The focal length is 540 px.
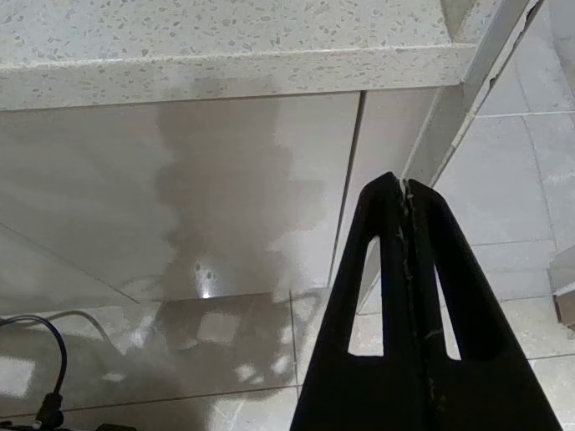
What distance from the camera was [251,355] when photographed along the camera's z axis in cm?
121.9

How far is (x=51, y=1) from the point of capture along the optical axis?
0.972ft

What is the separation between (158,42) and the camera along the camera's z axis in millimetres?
286

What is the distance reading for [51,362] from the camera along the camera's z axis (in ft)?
4.05

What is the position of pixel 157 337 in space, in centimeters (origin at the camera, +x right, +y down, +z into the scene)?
(-28.1, 27.1, 122.9)

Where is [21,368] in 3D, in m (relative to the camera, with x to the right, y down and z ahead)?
(-0.567, 0.331, 1.230)

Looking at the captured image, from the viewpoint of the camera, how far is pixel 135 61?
0.927 feet

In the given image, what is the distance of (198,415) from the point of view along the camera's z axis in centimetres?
119.3

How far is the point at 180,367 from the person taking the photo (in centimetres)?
121.6

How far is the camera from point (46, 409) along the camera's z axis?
986 millimetres

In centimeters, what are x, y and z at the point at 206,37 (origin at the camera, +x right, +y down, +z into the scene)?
(-4.0, -9.2, 28.6)

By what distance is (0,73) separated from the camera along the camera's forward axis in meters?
0.29

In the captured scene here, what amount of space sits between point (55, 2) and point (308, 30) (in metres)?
0.13
